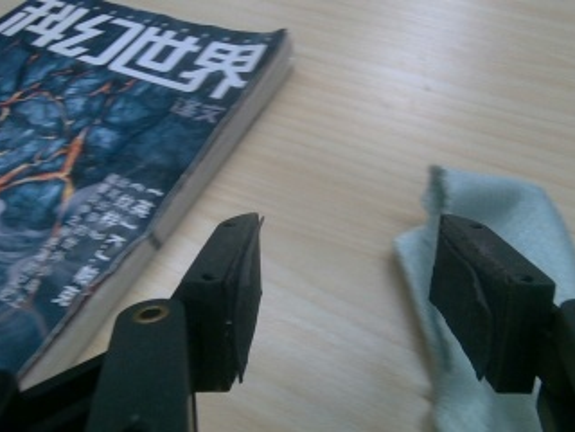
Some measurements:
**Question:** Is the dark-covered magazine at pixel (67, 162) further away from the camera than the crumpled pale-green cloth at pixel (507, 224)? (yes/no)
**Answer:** yes

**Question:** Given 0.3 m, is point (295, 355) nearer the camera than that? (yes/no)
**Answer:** yes

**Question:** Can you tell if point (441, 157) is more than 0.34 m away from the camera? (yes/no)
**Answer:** no

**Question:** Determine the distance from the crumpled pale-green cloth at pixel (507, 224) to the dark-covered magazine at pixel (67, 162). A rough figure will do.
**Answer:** About 0.19 m apart.

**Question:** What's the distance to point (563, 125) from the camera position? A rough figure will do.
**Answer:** Around 0.19 m.

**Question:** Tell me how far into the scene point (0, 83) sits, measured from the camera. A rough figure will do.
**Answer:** Point (0, 83) sits about 0.22 m away.

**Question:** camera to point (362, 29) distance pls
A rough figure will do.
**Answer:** I'd estimate 0.24 m.

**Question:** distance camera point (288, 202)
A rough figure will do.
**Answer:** 0.18 m from the camera.

